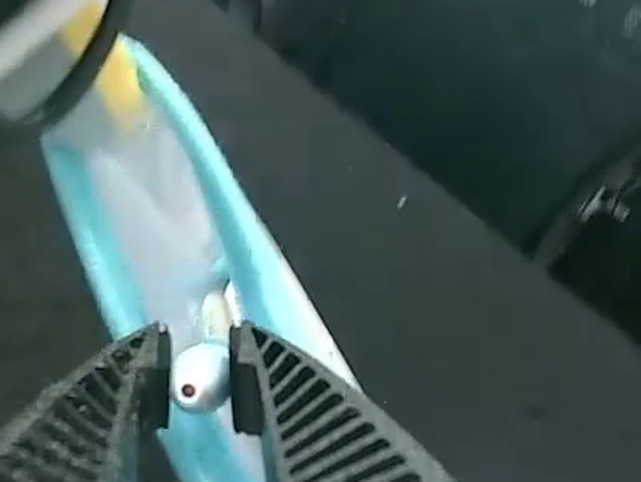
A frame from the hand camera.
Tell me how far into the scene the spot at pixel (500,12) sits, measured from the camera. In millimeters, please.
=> 669 millimeters
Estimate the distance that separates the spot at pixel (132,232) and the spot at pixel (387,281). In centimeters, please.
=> 25.8 centimeters
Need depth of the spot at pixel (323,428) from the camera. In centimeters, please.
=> 10.5 centimeters
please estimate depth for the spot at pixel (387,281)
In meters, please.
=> 0.416 meters
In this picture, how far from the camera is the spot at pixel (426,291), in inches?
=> 16.7 inches
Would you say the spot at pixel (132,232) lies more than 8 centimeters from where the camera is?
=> Yes
